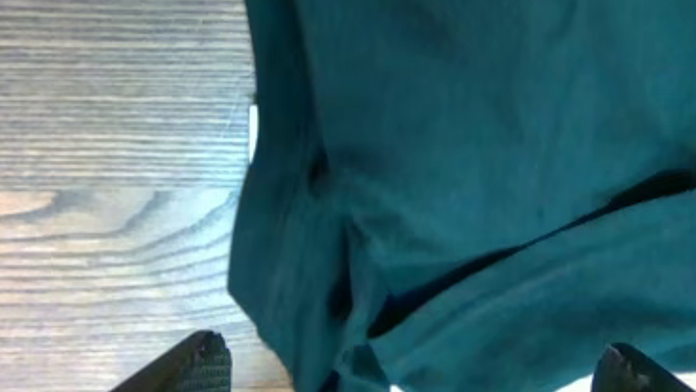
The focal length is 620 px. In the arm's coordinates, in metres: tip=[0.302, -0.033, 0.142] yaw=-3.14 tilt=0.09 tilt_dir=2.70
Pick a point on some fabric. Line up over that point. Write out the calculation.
Fabric: at (613, 142)
Where the gripper would land: (381, 49)
Error right in the image ≈ 0.093 m
Error up in the image ≈ -0.041 m
Image right, in the arm's axes = (cos(yaw), sin(yaw)) = (cos(-3.14), sin(-3.14)) = (-1.000, -0.002)
Image up, in the arm's axes = (-sin(yaw), cos(yaw)) = (0.002, -1.000)
Move = error right × image right + error up × image up = 0.093 × (-1.000, -0.002) + (-0.041) × (0.002, -1.000) = (-0.093, 0.041) m
Goal = tip + move = (0.302, -0.033) + (-0.093, 0.041) = (0.209, 0.008) m
Distance to move = √((-0.093)² + 0.041²) = 0.102 m
Lined up before the move (within 0.02 m)? 0.102 ≥ 0.02, so no
